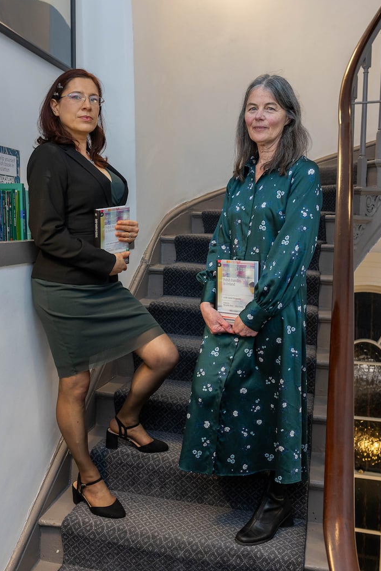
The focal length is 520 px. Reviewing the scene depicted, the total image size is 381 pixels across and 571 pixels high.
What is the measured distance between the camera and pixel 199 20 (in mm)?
3827

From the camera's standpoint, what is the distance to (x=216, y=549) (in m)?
1.74

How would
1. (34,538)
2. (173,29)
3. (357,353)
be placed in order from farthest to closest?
1. (357,353)
2. (173,29)
3. (34,538)

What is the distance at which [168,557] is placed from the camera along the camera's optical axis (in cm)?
180

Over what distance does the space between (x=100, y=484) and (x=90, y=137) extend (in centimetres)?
134

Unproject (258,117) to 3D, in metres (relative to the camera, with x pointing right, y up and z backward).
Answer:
(0.22, 0.55, -1.68)

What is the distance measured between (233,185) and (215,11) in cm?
270

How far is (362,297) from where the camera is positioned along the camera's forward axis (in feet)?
16.2

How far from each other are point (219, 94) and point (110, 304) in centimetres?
264

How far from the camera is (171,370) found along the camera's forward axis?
2.01m

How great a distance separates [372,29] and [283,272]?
161 cm

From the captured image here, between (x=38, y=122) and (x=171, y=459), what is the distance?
4.74 ft

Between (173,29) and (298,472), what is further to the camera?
(173,29)

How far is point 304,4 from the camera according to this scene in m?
4.11

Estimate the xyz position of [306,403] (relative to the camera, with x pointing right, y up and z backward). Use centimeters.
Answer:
(38, -39, -172)

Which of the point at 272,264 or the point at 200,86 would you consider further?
the point at 200,86

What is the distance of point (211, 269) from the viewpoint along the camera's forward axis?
6.15 feet

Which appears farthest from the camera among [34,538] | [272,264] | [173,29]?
[173,29]

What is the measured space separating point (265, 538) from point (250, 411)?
44cm

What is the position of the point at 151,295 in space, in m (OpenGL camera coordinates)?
(-0.23, -0.06, -3.07)

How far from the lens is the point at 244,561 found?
1.71m

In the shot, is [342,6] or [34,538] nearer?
[34,538]

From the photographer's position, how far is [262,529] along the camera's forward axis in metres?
1.76
